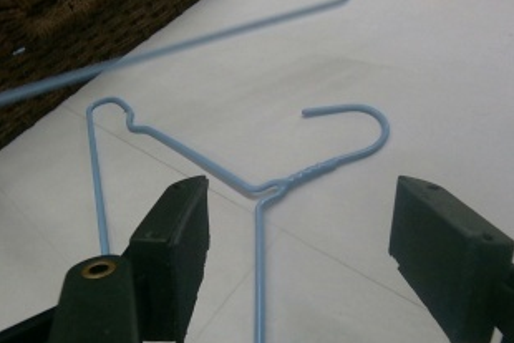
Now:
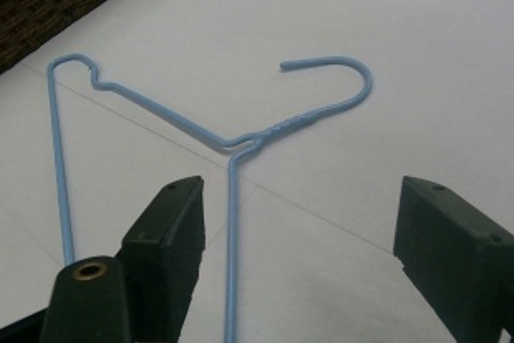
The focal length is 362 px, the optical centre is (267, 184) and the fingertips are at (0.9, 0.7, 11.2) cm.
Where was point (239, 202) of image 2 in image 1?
[265, 246]
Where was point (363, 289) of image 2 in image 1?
[382, 333]
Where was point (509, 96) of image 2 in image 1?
out of view
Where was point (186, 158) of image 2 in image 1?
[216, 201]
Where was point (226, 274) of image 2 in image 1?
[254, 315]
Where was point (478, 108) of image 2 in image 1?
[490, 156]
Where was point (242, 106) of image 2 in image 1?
[267, 152]
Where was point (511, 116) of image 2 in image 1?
out of view
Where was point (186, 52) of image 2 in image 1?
[214, 97]
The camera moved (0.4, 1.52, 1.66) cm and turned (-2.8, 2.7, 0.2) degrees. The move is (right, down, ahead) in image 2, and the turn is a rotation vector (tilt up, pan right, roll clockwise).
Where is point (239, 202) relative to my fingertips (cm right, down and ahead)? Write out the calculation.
Same point in image 1: (265, 246)
Lens distortion: small
With the camera's turn undone = (265, 246) rotated by (2.8, -2.7, -0.2) degrees = (248, 228)
Disparity in y = 228 − 202 = 26 px
Pixels from centre = 228 − 184 = 44 px
Depth = (focal length × move down − pixels from centre × move ahead) / disparity = (362 × 1.52 − 44 × 1.66) / 26 = (550.24 − 73.04) / 26 = 477.2 / 26 = 18.4 cm
Right of the camera = (x − centre x) × depth / focal length = (239 − 267) × 18.4 / 362 = -1.4 cm
Down from the camera = (y − centre y) × depth / focal length = (202 − 184) × 18.4 / 362 = 0.9 cm
From the fingertips = (right, down, depth) − fingertips = (-1.4, 0.9, 18.4) − (0.9, 0.7, 11.2) = (-2.3, 0.2, 7.2) cm
If I closed now, would that point be between the fingertips? no
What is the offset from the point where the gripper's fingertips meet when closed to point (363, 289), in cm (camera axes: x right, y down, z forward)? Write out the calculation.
Same point in image 1: (382, 333)
Lens distortion: small, but the point shifts too little to triangulate reliably
Depth by eye ≈ 14.7 cm
Right of the camera = (x − centre x) × depth / focal length = (363 − 267) × 14.7 / 362 = 3.9 cm
Down from the camera = (y − centre y) × depth / focal length = (289 − 184) × 14.7 / 362 = 4.3 cm
From the fingertips = (right, down, depth) − fingertips = (3.9, 4.3, 14.7) − (0.9, 0.7, 11.2) = (3.0, 3.6, 3.5) cm
If I closed now, would that point be between the fingertips? no
